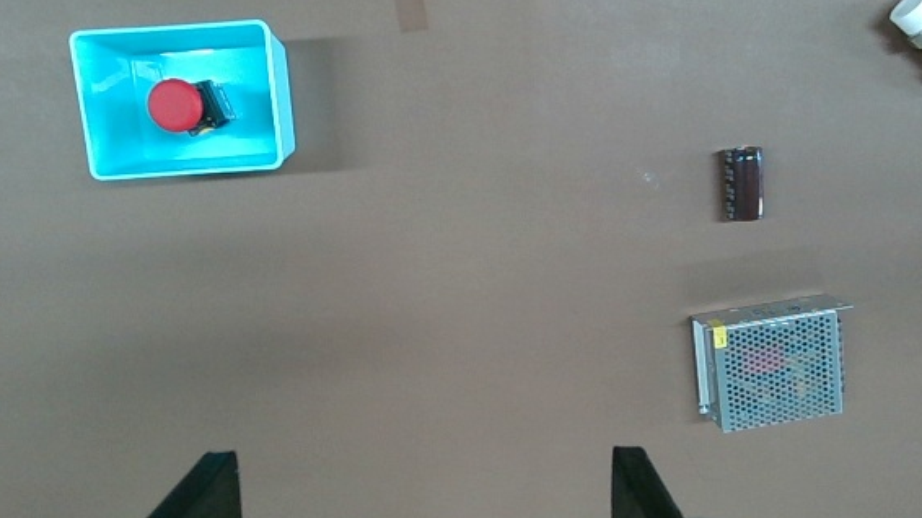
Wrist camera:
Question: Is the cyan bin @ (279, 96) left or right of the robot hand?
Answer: Left, no doubt.

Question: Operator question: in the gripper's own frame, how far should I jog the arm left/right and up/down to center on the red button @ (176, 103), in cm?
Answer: Aligning the claw with the red button @ (176, 103) in the gripper's frame takes 20.2 cm to the left and 12.5 cm up.

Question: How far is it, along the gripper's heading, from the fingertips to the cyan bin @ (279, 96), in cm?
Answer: That'd be 32.9 cm.

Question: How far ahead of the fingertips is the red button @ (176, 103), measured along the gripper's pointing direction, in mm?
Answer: The red button @ (176, 103) is 303 mm ahead.

